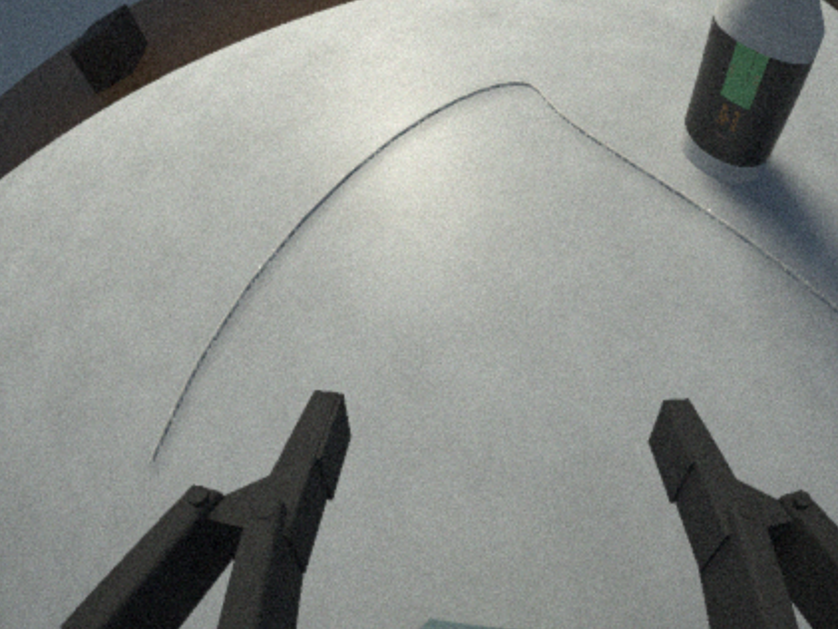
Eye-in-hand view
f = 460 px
the bottle left or right of hand = Right.
lateral gap from the jaws to pixel <624, 530> = Right by 0.054 meters.
gripper advance to level with the bottle = 0.123 meters.
pixel <403, 265> separation from fingertips = 0.141 meters.
pixel <277, 373> sideways correction = Left by 0.107 meters.
